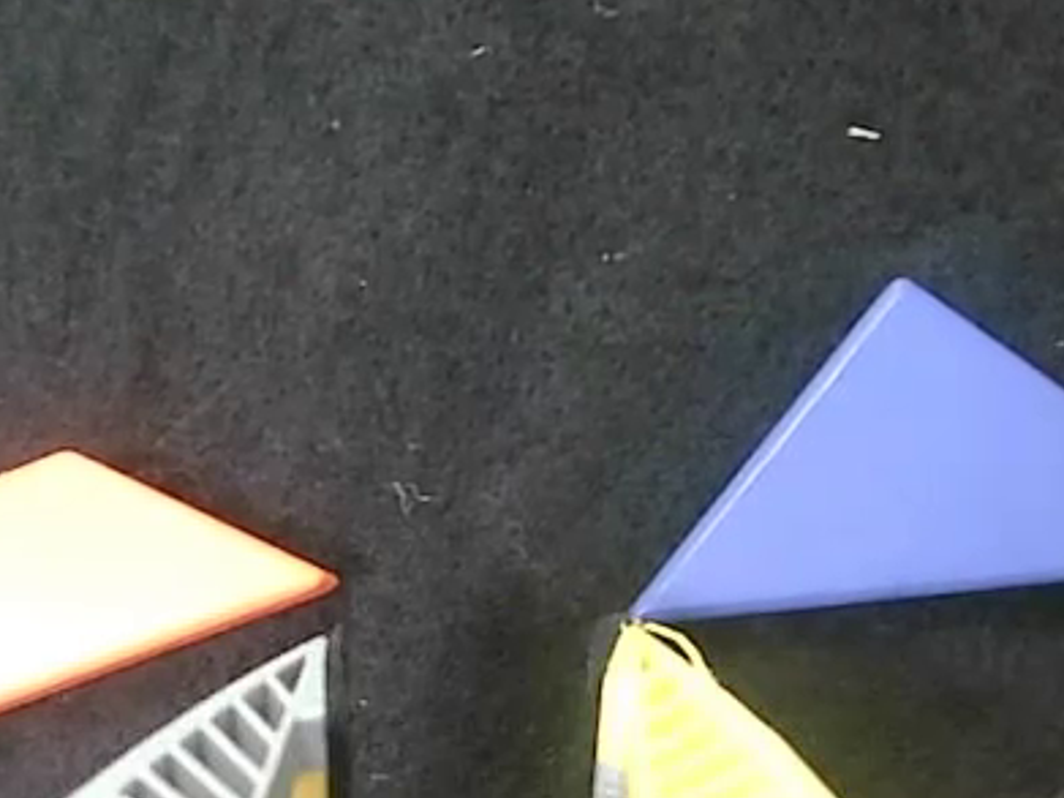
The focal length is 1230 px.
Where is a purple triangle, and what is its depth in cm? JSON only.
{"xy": [951, 488], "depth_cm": 13.1}
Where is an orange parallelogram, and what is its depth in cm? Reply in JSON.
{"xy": [12, 581], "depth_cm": 15.4}
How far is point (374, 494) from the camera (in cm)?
15.3
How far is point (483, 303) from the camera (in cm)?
15.2
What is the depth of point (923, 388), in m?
0.133
